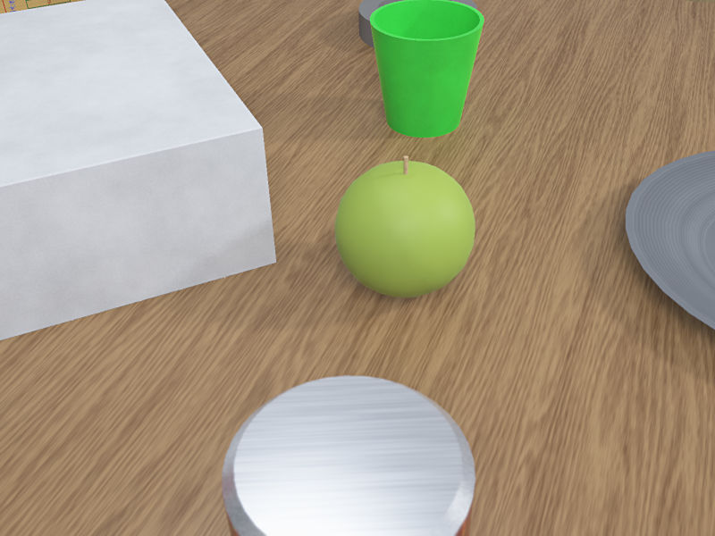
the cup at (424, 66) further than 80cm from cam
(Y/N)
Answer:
N
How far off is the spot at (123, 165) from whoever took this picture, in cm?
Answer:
~40.8cm
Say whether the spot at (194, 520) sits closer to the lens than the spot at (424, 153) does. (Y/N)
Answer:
Y
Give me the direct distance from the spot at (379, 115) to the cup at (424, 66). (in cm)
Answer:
~8.3cm
